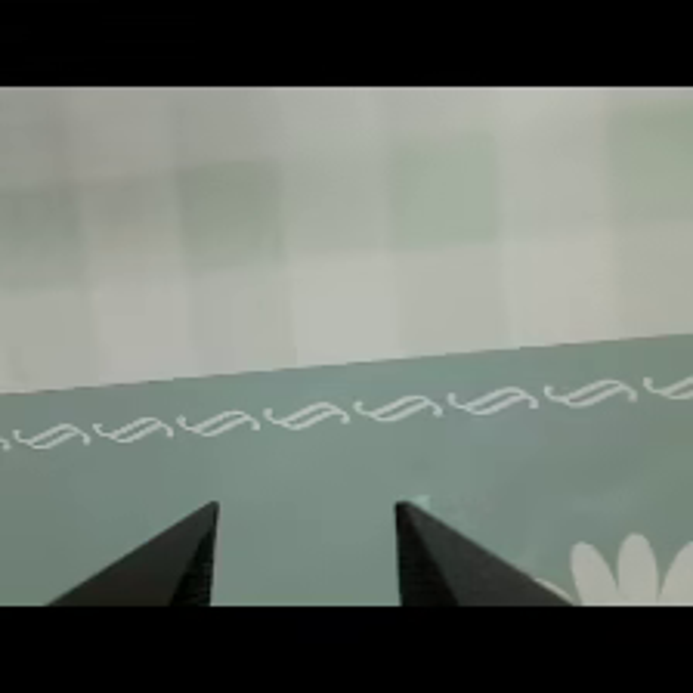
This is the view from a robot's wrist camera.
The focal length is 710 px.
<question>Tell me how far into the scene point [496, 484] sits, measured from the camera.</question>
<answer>That's 28.0 centimeters.</answer>
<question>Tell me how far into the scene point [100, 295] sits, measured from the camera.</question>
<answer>That's 29.2 centimeters.</answer>
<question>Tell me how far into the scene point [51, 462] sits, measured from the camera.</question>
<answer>That's 30.4 centimeters.</answer>
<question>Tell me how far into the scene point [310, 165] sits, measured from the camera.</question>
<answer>That's 27.5 centimeters.</answer>
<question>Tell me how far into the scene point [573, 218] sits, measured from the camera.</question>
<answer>That's 26.6 centimeters.</answer>
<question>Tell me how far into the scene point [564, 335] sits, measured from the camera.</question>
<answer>That's 27.1 centimeters.</answer>
